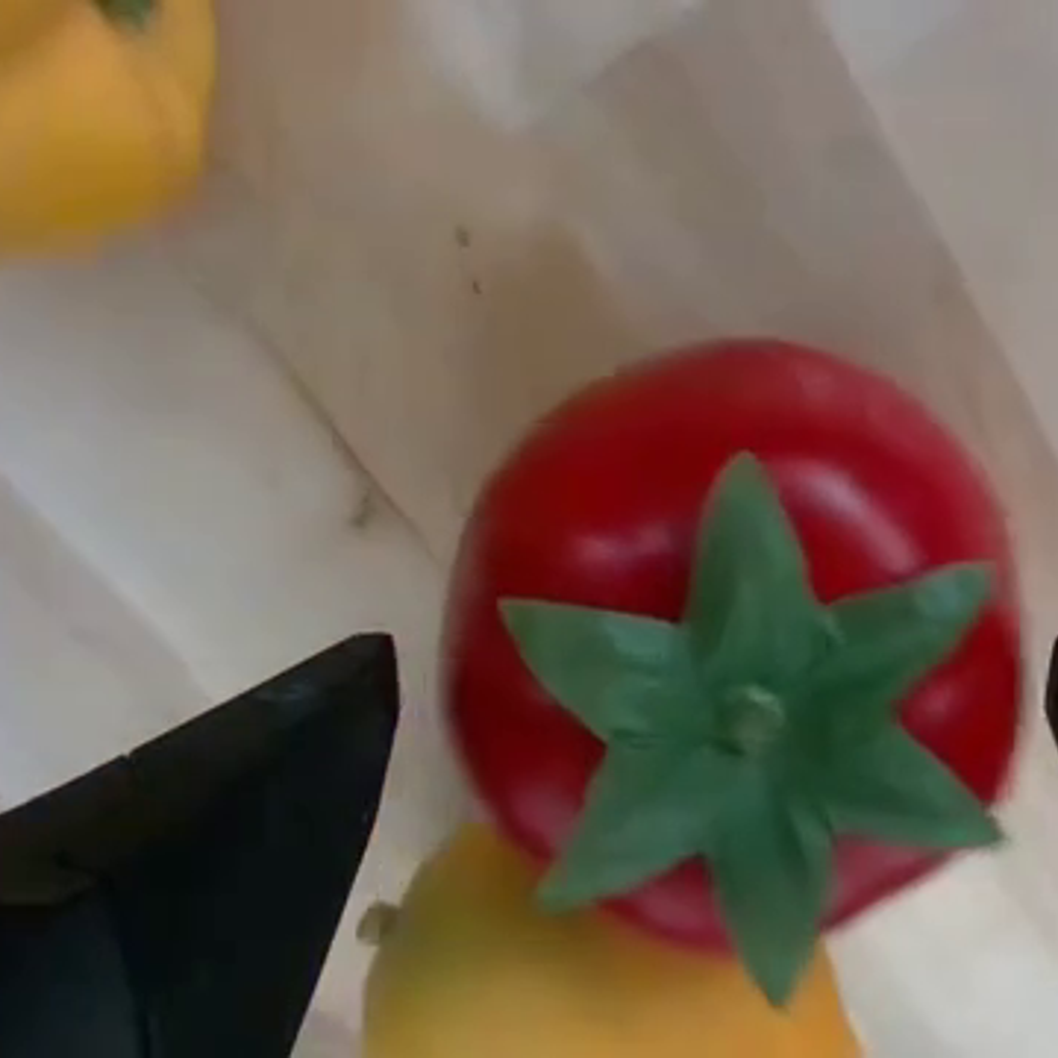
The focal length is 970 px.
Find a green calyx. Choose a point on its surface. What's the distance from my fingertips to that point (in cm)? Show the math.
Where the fingertips would meet: pixel (752, 688), depth ≈ 10.9 cm
Green calyx: pixel (736, 703), depth ≈ 9.1 cm
Forward = object depth - fingertip depth = 9.1 - 10.9 = -1.8 cm
Right of the fingertips ≈ -0.3 cm
Down from the fingertips ≈ -0.2 cm
Total distance = sqrt(forward^2 + right^2 + down^2) = sqrt((-1.8)^2 + (-0.3)^2 + (-0.2)^2) = 1.8 cm
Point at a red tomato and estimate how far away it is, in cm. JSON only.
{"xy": [580, 533], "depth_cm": 9.7}
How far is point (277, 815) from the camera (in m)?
0.079
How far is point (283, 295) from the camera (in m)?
0.138
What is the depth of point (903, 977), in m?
0.190
